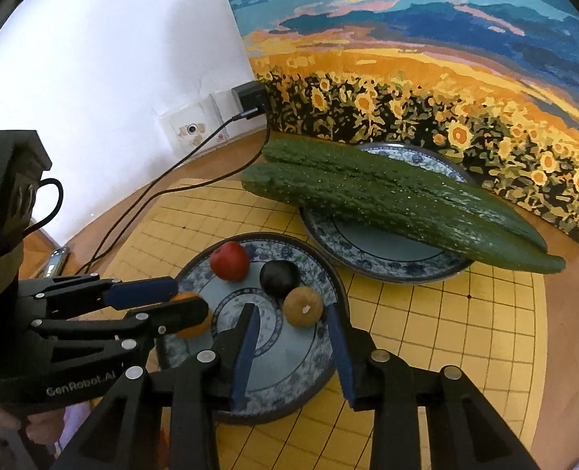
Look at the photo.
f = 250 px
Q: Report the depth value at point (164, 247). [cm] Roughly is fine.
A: 25 centimeters.
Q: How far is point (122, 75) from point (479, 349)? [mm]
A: 502 millimeters.
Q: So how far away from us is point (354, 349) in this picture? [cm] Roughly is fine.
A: 8 centimeters.
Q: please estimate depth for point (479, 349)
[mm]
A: 117 millimeters.
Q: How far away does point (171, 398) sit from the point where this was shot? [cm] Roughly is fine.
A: 6 centimeters.
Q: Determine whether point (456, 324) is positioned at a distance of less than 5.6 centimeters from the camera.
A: Nope.
